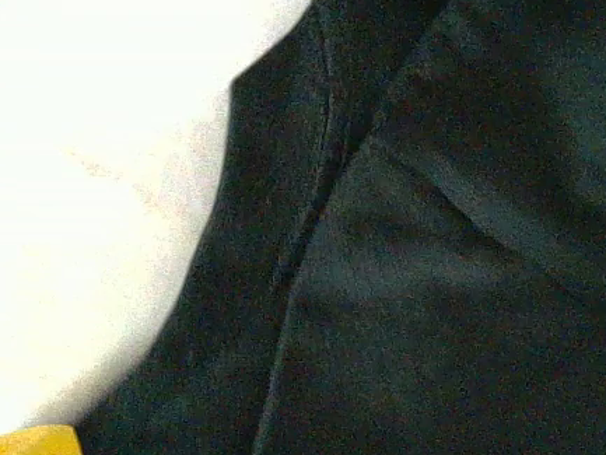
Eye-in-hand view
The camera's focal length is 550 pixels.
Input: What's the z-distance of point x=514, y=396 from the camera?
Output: About 164 mm
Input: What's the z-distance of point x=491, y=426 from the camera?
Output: About 162 mm
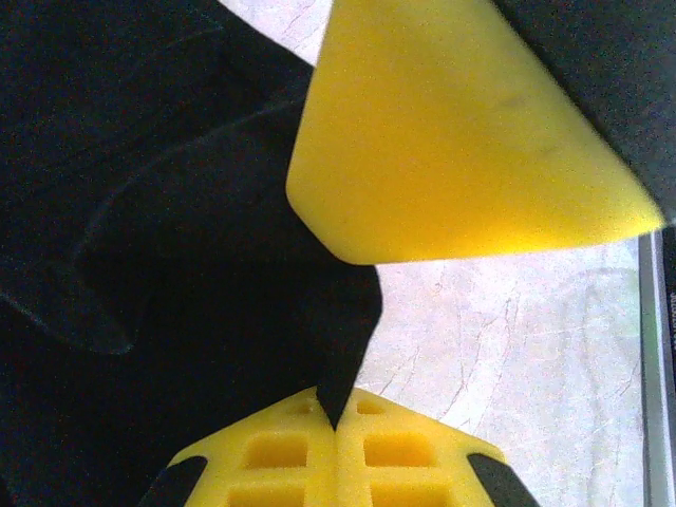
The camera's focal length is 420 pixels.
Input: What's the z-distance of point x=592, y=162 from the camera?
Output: About 32 mm
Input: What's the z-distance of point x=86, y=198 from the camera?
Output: About 131 mm
